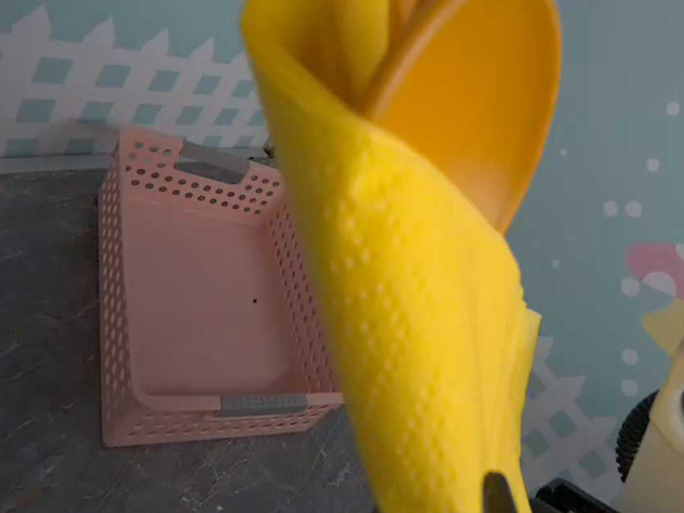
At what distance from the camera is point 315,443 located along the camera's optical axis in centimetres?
60.0

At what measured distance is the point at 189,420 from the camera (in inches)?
19.12

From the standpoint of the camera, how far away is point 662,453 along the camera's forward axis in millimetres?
153

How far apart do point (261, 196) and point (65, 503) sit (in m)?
0.362

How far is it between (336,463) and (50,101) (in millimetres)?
453

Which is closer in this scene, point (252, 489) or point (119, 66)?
point (252, 489)

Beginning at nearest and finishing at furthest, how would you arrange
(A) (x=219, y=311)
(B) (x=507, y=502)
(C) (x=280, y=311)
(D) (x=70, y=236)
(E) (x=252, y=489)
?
1. (B) (x=507, y=502)
2. (E) (x=252, y=489)
3. (D) (x=70, y=236)
4. (A) (x=219, y=311)
5. (C) (x=280, y=311)

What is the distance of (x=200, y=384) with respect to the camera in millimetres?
565

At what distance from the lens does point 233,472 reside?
0.535m

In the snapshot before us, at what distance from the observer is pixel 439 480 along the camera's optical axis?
6.7 centimetres

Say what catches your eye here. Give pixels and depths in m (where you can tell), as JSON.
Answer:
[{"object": "roll", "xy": [413, 319], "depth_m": 0.065}, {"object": "spoon bowl", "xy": [463, 89]}, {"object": "pink perforated basket", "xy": [202, 301], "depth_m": 0.623}]

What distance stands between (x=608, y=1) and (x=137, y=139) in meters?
0.548

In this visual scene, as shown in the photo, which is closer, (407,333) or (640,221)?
(407,333)

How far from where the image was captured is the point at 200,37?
2.135 feet

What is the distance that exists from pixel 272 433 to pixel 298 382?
0.207 feet

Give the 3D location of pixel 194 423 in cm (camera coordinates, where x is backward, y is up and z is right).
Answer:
(-49.8, -12.7, -11.5)

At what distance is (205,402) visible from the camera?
46.1cm

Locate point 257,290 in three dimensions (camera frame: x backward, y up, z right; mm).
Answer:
(-675, -34, -91)
